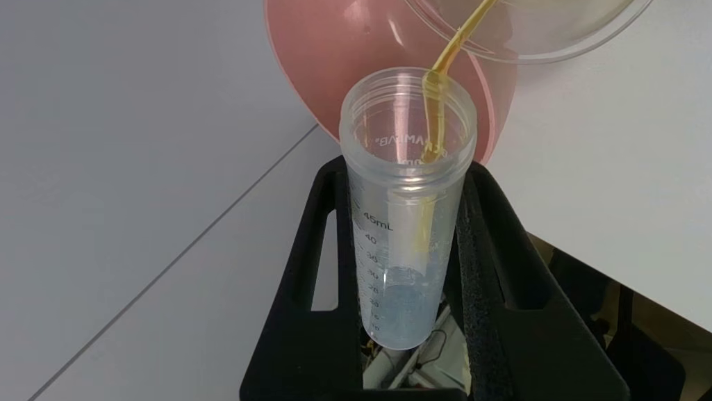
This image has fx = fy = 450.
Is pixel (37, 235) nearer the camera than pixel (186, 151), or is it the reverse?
pixel (37, 235)
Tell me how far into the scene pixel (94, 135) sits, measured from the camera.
27.8 cm
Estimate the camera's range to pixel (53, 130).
25.7 cm
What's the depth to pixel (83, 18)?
23.9 cm
